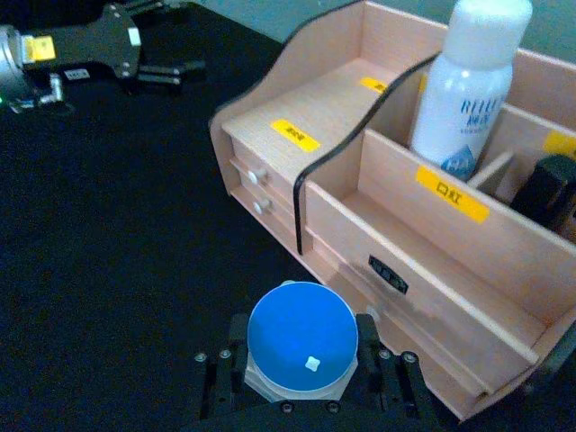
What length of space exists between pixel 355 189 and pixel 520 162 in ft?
0.380

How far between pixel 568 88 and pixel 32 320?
433mm

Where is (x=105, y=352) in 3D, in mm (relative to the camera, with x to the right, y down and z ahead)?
(-136, 103, 266)

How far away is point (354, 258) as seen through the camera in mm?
242

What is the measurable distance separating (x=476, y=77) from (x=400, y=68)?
165 mm

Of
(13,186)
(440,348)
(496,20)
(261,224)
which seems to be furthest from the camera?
(13,186)

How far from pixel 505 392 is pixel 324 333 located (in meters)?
0.094

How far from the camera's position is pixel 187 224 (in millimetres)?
342

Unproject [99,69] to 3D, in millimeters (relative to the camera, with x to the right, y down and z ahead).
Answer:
(-163, -128, 308)

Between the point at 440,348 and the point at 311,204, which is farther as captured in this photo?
the point at 311,204

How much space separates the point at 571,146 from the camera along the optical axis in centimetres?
20.4

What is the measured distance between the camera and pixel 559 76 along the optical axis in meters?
0.236

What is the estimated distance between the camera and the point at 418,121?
0.230 metres

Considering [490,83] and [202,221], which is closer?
[490,83]

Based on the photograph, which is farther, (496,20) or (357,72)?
(357,72)

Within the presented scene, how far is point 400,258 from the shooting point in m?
0.199

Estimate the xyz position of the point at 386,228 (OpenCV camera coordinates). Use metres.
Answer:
(0.077, 0.009, 0.269)

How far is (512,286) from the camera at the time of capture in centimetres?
21.5

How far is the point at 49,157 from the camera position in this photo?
421 millimetres

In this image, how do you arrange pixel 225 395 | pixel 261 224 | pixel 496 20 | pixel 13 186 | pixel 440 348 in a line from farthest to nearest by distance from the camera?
1. pixel 13 186
2. pixel 261 224
3. pixel 440 348
4. pixel 496 20
5. pixel 225 395

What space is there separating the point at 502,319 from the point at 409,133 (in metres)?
0.158

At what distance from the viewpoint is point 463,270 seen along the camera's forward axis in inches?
9.43

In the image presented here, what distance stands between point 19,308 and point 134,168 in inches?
6.96
